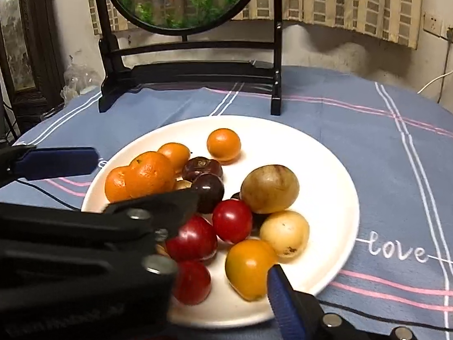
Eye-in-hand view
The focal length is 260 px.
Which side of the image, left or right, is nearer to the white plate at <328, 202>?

Right.

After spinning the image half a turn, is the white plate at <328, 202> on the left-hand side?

Yes.

